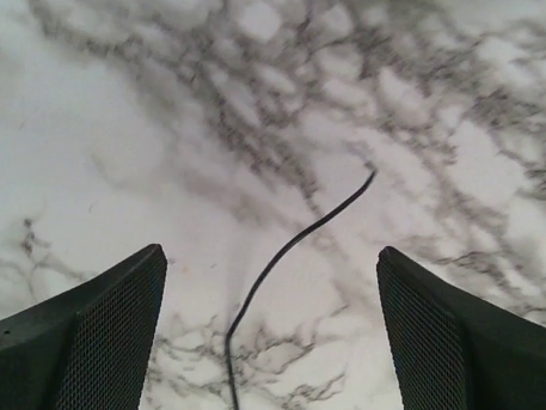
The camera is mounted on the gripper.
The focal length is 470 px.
Question: Depth estimate for point (4, 104), please. I need it in m.
Answer: 0.199 m

Question: what depth is point (433, 380) at
I need it in m.
Answer: 0.096 m

Question: what is distance of point (72, 173) to the camera
I need it in m.
Answer: 0.206 m

Question: Does point (341, 356) sit beyond the 0.11 m mark from the camera? Return a boolean.
Answer: true

